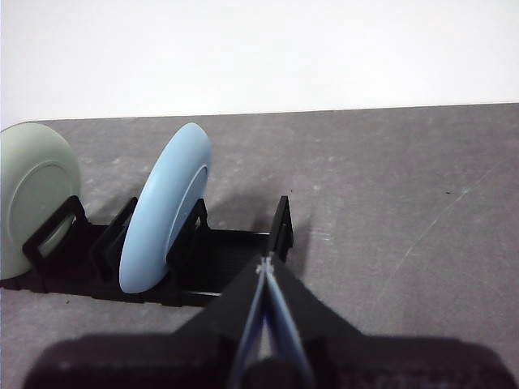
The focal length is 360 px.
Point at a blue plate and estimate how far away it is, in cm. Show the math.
Position in the image: (177, 180)
Edge pixels: (126, 292), (201, 130)
Span in the image = √((201 − 126)² + (292 − 130)²) = 179 px
True span ≈ 18.3 cm
Depth = focal length × true span / span in the image = 360 × 18.3 / 179 = 36.8 cm
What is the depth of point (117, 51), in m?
0.80
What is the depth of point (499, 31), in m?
0.65
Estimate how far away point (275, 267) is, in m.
0.12
